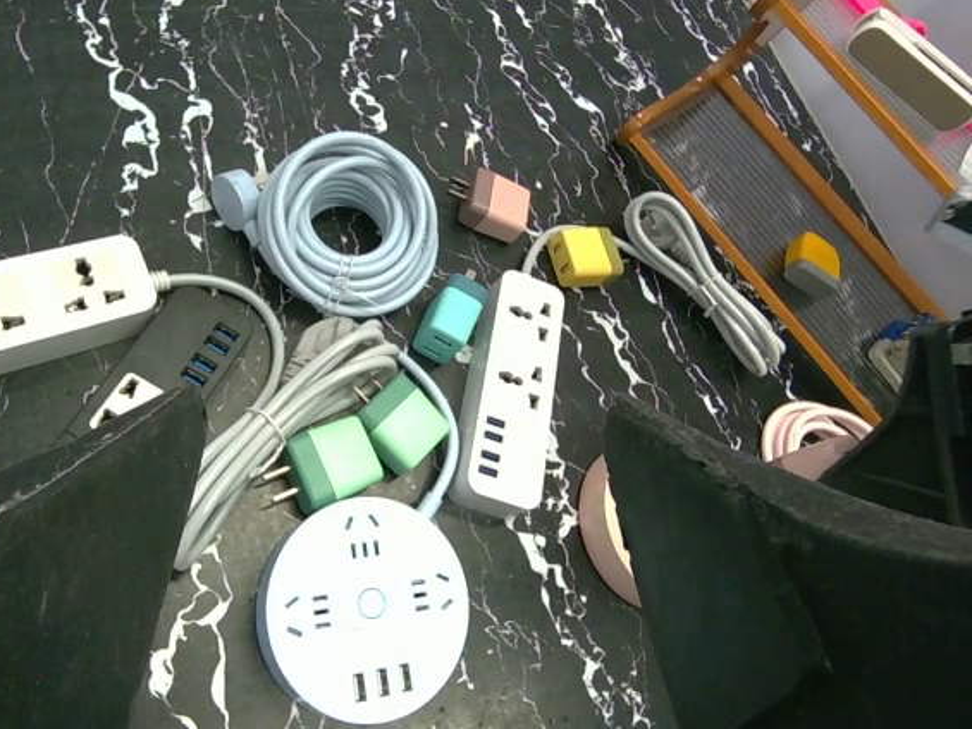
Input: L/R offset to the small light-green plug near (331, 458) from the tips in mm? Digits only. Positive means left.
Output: +41
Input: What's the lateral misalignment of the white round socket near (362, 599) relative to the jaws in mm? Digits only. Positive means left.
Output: +22
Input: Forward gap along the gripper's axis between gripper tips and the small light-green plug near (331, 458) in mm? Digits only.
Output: 97
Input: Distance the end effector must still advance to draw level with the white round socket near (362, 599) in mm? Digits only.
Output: 29
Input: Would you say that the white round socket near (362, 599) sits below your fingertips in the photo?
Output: yes
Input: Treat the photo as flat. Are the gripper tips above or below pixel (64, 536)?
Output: above
